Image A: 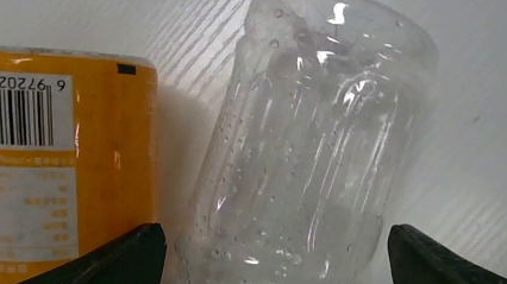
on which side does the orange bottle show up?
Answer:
left
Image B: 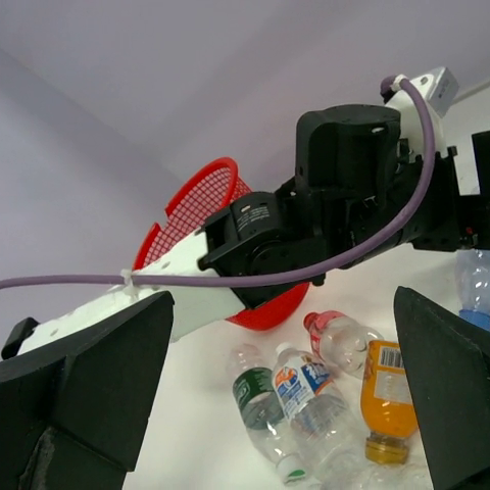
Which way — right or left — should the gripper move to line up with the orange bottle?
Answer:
right
